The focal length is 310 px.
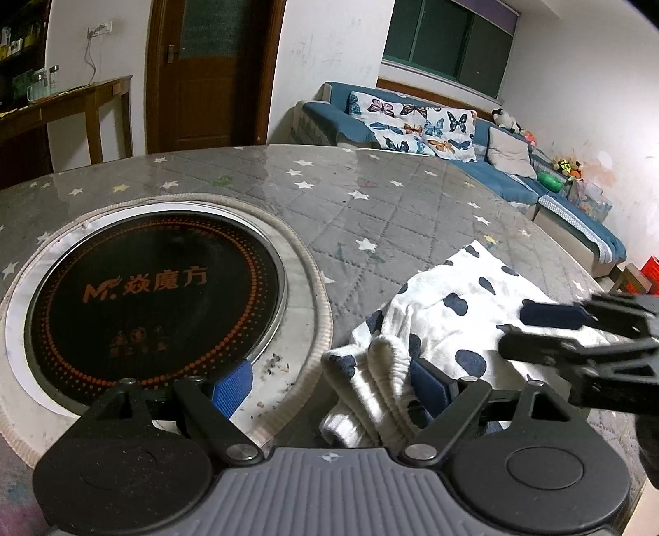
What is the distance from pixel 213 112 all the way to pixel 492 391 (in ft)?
7.84

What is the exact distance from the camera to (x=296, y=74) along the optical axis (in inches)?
66.69

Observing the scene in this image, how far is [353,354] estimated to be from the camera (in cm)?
14.6

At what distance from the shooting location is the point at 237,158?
0.43 metres

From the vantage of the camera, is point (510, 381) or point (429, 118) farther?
point (429, 118)

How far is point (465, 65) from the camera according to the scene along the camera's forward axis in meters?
2.49

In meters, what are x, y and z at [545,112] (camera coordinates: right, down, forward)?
(2.301, -1.896, 2.266)

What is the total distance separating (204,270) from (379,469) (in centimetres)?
22.1

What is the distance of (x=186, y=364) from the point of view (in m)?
0.17

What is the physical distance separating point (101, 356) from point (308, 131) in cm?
174.2

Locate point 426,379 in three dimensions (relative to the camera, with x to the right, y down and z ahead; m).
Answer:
(0.038, 0.036, 0.116)

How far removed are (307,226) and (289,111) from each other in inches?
77.85

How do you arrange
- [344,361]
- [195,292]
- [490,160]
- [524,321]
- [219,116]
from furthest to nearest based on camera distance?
[490,160] → [219,116] → [195,292] → [524,321] → [344,361]

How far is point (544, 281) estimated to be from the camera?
1.048ft

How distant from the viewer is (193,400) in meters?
0.08

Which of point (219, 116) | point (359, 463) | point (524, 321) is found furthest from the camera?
point (219, 116)

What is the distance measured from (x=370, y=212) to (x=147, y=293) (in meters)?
0.26

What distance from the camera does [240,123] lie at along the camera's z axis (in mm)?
1989

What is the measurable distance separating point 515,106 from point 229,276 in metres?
3.89

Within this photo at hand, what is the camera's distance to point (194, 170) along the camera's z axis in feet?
1.24

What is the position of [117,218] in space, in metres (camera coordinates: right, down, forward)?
(-0.239, -0.080, 0.275)

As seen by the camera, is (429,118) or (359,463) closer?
(359,463)

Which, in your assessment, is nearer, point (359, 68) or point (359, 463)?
point (359, 463)
